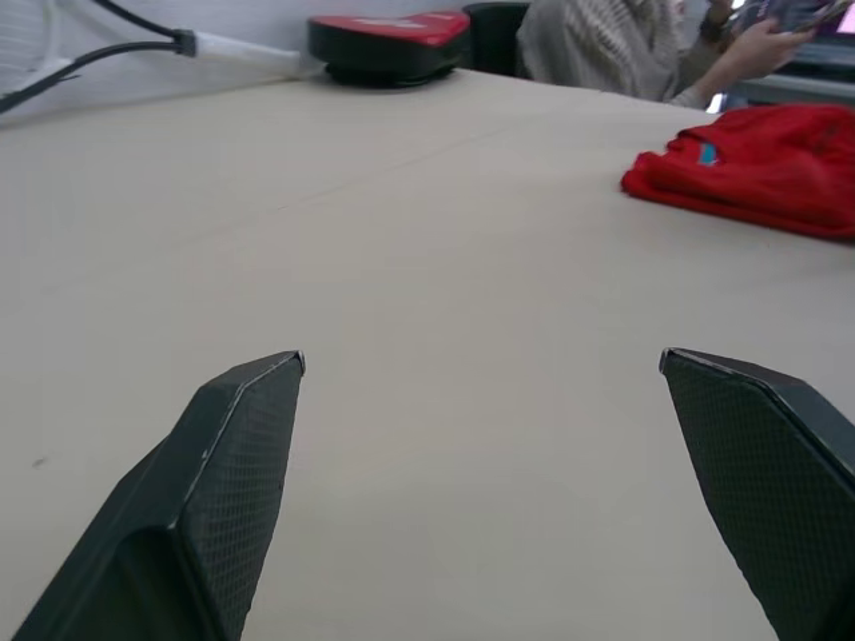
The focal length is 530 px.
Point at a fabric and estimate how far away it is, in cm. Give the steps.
Pixel: (607, 46)
Edges: (521, 26), (715, 59)
Size in the image = sqrt((715 - 521)^2 + (59 - 26)^2) = 197 px
Real size: about 39.2 cm
Distance from the camera = focal length * real size / size in the image = 530 * 39.2 / 197 = 105.5 cm
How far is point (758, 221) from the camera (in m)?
0.373
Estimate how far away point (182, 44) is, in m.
0.560
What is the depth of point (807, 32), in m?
0.946
